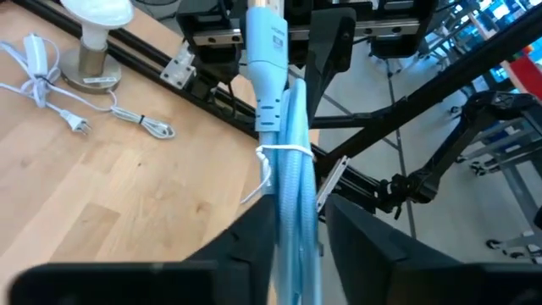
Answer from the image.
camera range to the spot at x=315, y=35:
185 mm
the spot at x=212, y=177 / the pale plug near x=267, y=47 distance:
461 mm
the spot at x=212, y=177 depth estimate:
555 mm
